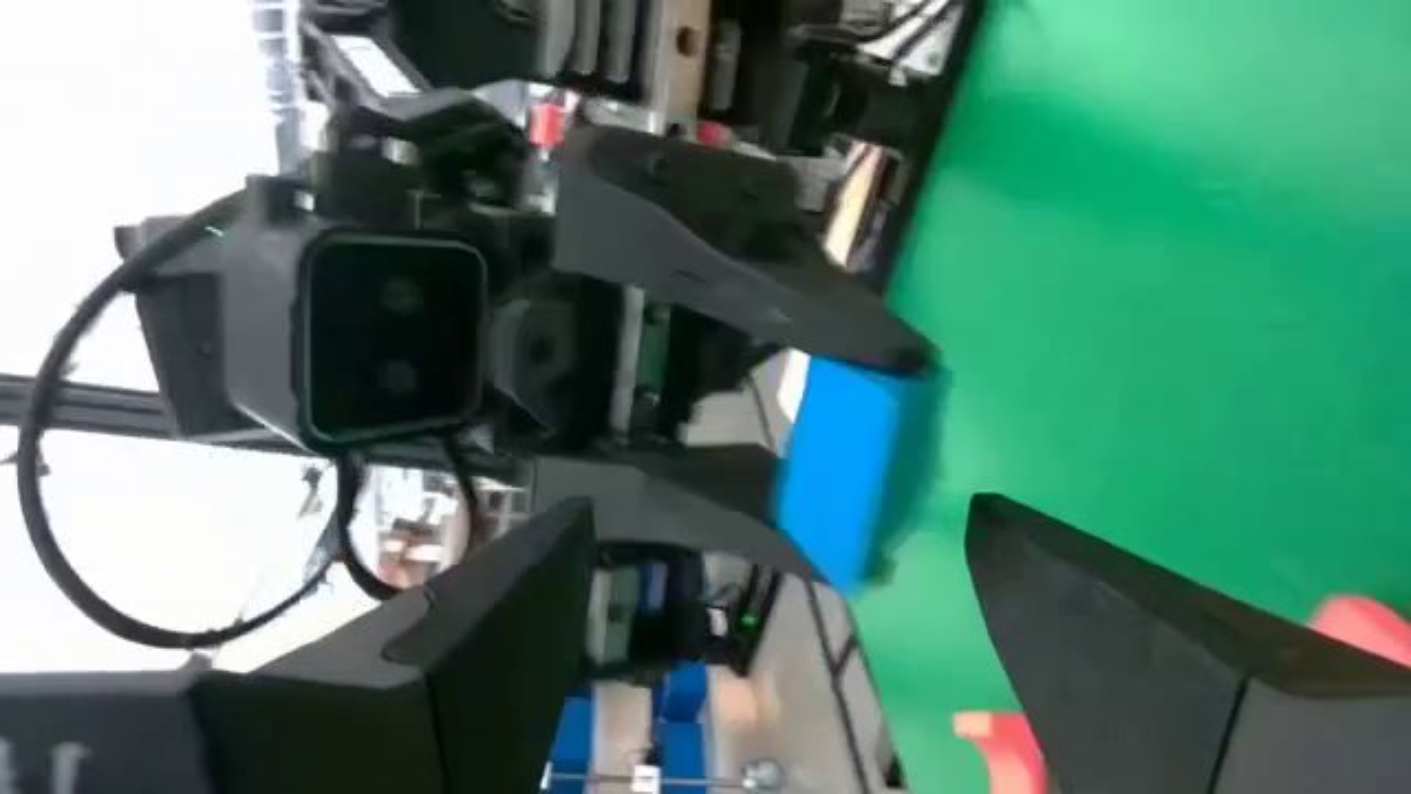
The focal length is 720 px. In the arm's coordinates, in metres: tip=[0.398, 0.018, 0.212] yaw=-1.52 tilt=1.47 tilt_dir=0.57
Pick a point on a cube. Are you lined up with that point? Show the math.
Cube: pixel (860, 464)
Going straight down, the gripper lands at: (810, 526)
Error right in the picture ≈ 0.013 m
Error up in the picture ≈ 0.003 m
Picture right, in the arm's axes = (cos(yaw), sin(yaw)) = (cos(-1.52), sin(-1.52)) = (0.051, -0.999)
Picture up, in the arm's axes = (-sin(yaw), cos(yaw)) = (0.999, 0.051)
Move = error right × picture right + error up × picture up = 0.013 × (0.051, -0.999) + 0.003 × (0.999, 0.051) = (0.004, -0.013) m
Goal = tip + move = (0.398, 0.018) + (0.004, -0.013) = (0.402, 0.005) m
Length of the move = √(0.004² + (-0.013)²) = 0.014 m
Lined up (within 0.02 m)? 0.014 < 0.02, so yes
